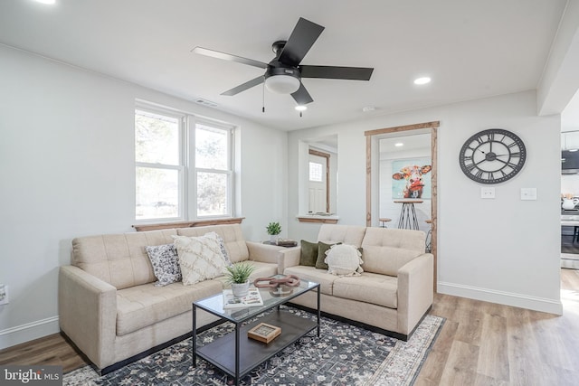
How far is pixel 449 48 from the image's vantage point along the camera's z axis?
236cm

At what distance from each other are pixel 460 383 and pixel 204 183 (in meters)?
3.44

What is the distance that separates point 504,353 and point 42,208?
4075mm

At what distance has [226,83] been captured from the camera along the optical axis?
3.08 metres

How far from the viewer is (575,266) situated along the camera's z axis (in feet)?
16.1

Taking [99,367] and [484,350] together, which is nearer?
[99,367]

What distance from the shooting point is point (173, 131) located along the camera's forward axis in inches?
146

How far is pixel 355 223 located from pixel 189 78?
122 inches

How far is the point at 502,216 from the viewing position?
3.44 meters

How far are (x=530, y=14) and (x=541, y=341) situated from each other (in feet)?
8.59

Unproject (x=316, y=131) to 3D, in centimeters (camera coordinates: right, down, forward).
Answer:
(46, -107, 503)

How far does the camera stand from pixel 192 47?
2373 mm

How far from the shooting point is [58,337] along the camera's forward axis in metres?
2.53

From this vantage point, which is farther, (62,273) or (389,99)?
(389,99)

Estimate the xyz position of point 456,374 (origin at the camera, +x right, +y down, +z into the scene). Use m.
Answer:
(1.18, 1.29, 2.04)

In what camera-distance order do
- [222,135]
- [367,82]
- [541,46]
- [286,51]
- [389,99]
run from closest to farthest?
1. [286,51]
2. [541,46]
3. [367,82]
4. [389,99]
5. [222,135]

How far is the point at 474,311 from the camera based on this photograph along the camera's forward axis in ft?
10.5

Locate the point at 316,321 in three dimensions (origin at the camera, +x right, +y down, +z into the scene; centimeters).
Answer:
(26, 126, 282)

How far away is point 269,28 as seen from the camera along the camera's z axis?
82.5 inches

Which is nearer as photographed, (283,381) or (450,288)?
(283,381)

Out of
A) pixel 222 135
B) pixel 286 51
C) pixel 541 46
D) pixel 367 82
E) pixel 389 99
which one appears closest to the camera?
pixel 286 51

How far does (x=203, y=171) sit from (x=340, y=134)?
7.44 feet

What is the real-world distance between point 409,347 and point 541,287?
6.61 feet
